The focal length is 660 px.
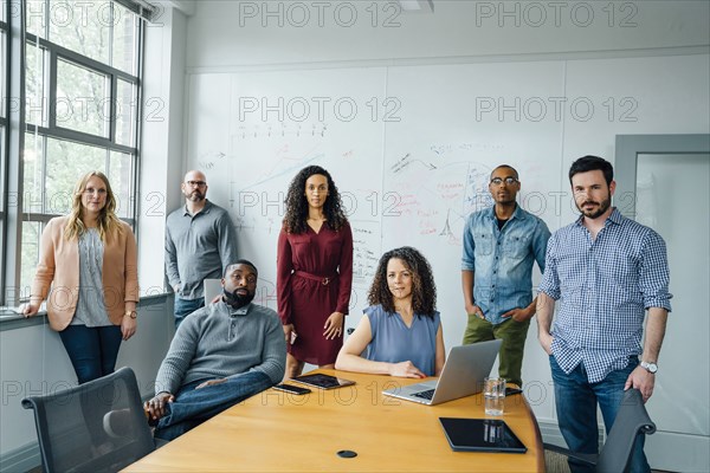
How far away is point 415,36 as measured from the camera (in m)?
4.41

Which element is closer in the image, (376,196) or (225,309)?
(225,309)

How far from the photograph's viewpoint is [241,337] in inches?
120

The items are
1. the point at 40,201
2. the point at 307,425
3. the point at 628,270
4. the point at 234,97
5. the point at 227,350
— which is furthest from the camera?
the point at 234,97

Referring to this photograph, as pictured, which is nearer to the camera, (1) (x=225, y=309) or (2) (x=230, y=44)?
(1) (x=225, y=309)

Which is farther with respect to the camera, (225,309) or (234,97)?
(234,97)

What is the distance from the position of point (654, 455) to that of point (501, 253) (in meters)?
1.55

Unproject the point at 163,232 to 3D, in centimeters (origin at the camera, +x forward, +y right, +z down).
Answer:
(477, -139, -3)

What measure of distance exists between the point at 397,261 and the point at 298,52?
90.1 inches

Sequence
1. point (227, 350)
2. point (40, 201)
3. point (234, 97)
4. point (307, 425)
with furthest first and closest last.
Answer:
1. point (234, 97)
2. point (40, 201)
3. point (227, 350)
4. point (307, 425)

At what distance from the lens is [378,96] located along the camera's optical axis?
14.8ft

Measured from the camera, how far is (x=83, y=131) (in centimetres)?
423

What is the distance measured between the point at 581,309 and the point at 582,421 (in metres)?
0.47

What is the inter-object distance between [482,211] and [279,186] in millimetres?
1542

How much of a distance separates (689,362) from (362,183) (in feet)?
7.65

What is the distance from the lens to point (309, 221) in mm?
3662

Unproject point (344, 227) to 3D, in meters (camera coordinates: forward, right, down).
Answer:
(3.67, -0.06, -0.05)

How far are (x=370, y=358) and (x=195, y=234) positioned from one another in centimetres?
210

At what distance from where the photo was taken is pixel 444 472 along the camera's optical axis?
163cm

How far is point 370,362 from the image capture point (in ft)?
8.93

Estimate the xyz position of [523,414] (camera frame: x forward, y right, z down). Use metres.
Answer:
(2.20, 0.57, 0.60)

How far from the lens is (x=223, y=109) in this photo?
483 cm

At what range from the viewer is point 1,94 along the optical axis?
3457 mm
